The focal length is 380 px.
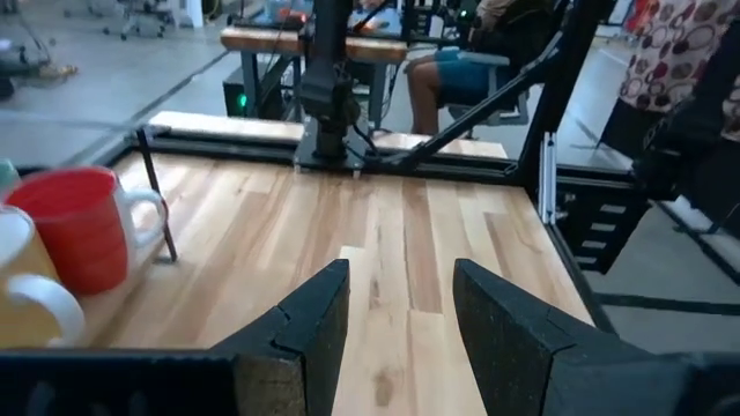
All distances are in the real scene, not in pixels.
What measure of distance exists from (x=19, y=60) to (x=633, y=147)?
5416 mm

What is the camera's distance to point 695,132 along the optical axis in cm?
61.3

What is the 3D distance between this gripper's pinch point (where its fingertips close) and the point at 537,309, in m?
0.042

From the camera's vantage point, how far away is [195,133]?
73.2 centimetres

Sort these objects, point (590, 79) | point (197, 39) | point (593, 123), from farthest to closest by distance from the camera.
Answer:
point (197, 39)
point (590, 79)
point (593, 123)

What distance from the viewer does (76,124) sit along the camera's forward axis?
2.730 meters

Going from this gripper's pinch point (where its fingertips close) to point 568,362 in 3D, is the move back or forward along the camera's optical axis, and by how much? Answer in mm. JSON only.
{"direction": "back", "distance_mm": 54}

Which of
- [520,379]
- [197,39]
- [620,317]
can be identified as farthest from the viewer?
[197,39]

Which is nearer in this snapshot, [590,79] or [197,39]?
[590,79]

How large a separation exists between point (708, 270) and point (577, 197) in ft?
6.008

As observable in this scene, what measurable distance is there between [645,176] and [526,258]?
0.353 metres

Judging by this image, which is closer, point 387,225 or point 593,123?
point 387,225

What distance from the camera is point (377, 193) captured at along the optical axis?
0.644 m

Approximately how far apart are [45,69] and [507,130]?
4.170m

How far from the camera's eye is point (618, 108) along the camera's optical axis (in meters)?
2.871

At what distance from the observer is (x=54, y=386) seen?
0.035 m

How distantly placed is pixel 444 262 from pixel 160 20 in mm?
6235

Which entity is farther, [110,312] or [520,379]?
[110,312]

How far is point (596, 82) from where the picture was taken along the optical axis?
4.297 m

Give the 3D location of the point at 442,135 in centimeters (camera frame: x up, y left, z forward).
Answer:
(13.1, -12.1, 64.8)

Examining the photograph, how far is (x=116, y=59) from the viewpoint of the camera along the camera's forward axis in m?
4.049

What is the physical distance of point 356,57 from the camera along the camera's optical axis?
1.641 metres

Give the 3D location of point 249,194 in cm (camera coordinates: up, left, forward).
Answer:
(2.7, 20.1, 61.1)

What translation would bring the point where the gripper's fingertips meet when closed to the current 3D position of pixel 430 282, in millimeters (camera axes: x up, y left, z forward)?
(-73, -65, 375)

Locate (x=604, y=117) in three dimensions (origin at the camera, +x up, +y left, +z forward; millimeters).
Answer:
(870, -2141, 3428)

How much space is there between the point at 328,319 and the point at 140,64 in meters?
4.885

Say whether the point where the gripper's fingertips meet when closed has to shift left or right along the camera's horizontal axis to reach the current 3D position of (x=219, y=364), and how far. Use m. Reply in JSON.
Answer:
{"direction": "left", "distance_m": 0.024}
